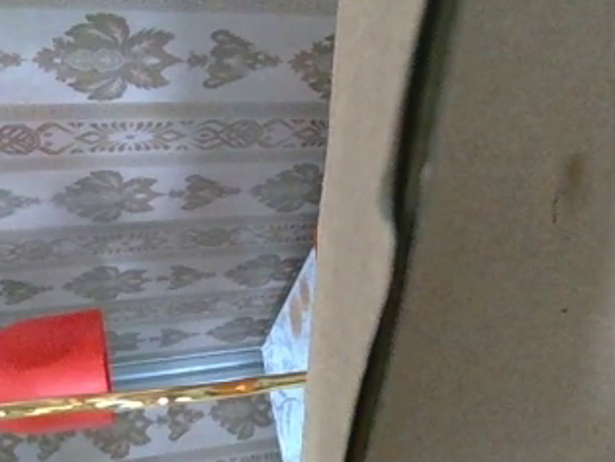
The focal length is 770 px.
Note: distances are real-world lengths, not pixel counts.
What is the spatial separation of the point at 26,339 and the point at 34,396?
1.59 inches

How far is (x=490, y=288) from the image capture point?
120mm

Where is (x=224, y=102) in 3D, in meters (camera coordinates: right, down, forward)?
(-0.049, -0.076, 0.460)

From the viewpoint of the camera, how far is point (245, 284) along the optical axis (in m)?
0.71

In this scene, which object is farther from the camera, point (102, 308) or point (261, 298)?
point (261, 298)

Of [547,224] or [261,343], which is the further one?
[261,343]

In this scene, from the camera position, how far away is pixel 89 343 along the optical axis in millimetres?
498

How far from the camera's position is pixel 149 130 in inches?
18.46

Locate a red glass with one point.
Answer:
(24, 365)

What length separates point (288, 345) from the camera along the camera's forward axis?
705 mm

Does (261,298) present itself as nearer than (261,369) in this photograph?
Yes

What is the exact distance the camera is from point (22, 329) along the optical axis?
505mm

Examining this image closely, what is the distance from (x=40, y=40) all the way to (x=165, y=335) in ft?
1.46

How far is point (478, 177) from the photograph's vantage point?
0.366 feet

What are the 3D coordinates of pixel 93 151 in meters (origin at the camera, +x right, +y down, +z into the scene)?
(-0.133, -0.049, 0.479)

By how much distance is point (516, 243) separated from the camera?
0.12 meters

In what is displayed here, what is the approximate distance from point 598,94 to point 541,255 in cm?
2.6

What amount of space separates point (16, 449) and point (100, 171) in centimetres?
42.8
